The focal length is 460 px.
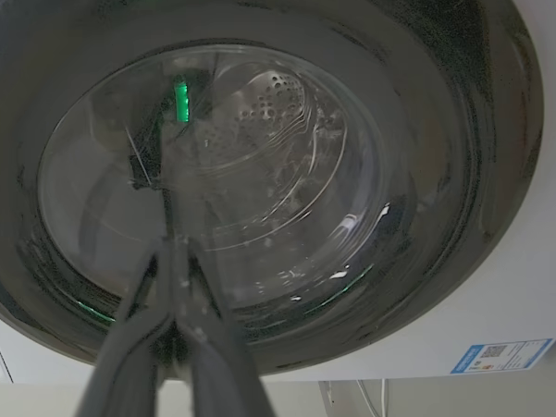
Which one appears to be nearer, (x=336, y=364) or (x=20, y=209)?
(x=20, y=209)

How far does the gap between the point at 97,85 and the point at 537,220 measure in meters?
0.430

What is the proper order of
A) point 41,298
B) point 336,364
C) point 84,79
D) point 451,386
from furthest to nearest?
point 451,386 > point 336,364 > point 41,298 > point 84,79

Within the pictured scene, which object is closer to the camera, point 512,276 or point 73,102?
point 73,102

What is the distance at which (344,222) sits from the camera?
1.540 ft

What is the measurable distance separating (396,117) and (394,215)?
106 mm

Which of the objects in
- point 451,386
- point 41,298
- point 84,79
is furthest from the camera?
point 451,386

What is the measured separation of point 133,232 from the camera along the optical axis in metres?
0.439

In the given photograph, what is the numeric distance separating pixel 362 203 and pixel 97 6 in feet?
0.943

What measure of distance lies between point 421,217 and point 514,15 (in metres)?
0.167

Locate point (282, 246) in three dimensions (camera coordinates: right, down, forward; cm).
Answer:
(0.3, 4.1, 50.7)

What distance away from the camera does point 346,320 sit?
506 millimetres

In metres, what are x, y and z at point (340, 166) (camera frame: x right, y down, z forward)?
(0.053, -0.038, 0.436)

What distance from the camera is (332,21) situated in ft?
0.991

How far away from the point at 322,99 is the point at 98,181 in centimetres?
20.4

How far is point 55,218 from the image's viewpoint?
388 millimetres

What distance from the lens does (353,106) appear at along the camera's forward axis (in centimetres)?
36.5

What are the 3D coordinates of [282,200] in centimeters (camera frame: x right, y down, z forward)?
(0.3, -0.9, 47.8)

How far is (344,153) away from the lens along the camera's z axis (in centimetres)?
42.2

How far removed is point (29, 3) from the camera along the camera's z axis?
0.238 meters

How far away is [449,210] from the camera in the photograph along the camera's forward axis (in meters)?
0.429

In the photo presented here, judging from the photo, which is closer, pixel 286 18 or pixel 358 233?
pixel 286 18

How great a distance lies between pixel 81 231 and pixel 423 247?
319mm
